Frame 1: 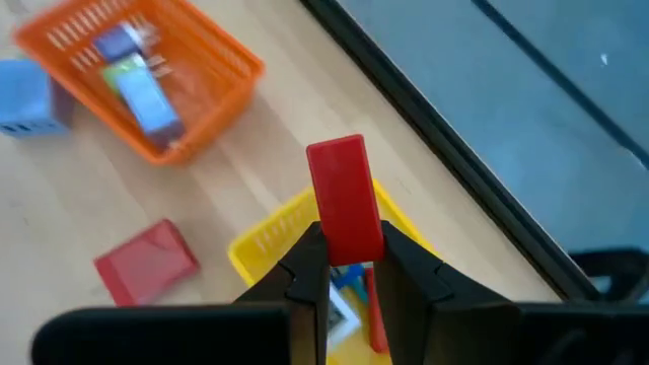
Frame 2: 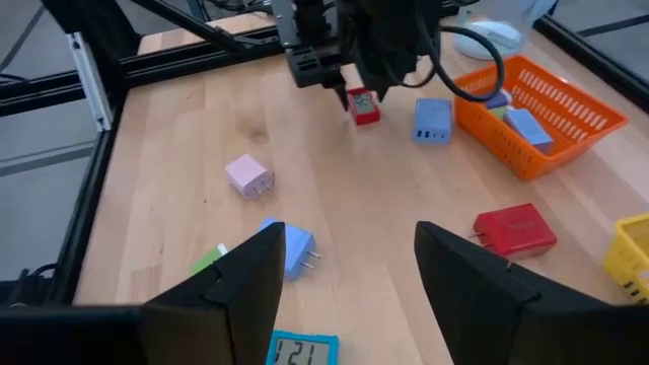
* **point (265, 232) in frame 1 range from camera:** 0.230 meters.
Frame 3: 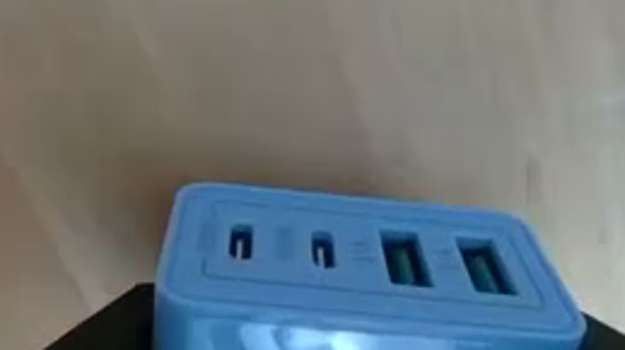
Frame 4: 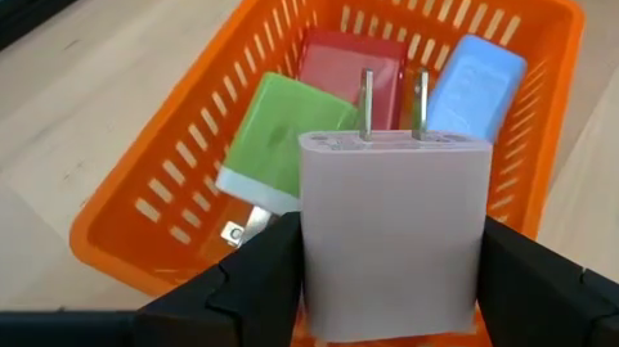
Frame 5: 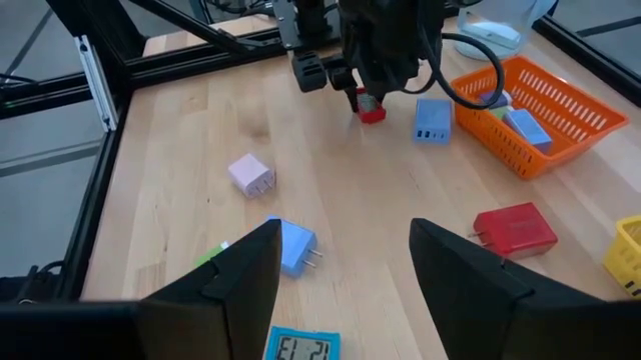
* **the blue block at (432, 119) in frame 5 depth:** 0.414 meters.
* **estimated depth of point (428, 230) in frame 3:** 0.095 meters.
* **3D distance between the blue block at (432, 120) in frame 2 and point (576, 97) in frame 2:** 0.161 meters.
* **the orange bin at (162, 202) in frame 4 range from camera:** 0.137 meters.
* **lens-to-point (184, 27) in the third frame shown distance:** 0.097 meters.
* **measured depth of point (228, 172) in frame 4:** 0.123 meters.
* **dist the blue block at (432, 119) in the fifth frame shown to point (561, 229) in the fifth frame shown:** 0.185 meters.
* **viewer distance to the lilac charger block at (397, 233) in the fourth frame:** 0.081 meters.
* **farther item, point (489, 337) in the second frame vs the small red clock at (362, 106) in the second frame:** The small red clock at (362, 106) in the second frame.
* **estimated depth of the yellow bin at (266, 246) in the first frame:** 0.251 meters.
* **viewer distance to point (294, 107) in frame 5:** 0.505 meters.
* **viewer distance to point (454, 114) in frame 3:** 0.105 meters.
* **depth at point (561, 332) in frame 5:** 0.048 meters.
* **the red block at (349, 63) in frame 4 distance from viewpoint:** 0.168 meters.
